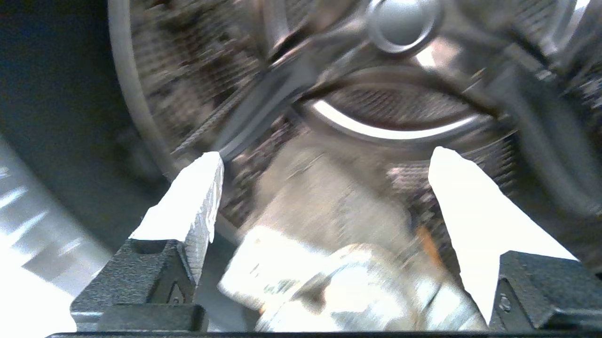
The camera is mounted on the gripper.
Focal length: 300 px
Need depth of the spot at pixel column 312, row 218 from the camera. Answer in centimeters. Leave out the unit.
29.9
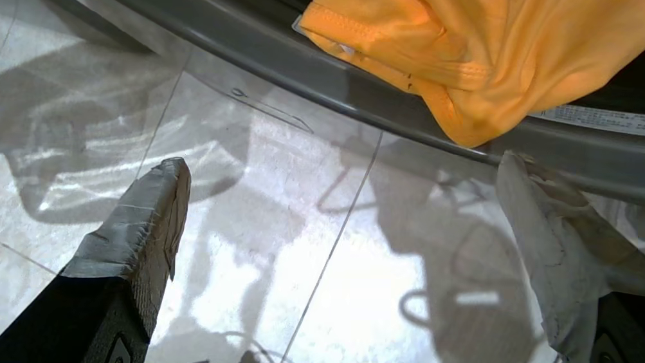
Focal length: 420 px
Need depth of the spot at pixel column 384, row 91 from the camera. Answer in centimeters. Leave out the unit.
30.4
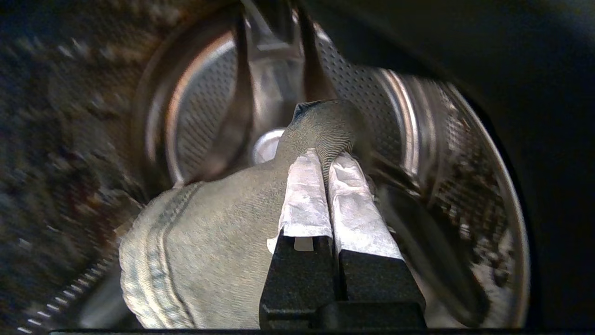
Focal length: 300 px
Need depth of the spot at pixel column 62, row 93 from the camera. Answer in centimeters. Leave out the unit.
41.8
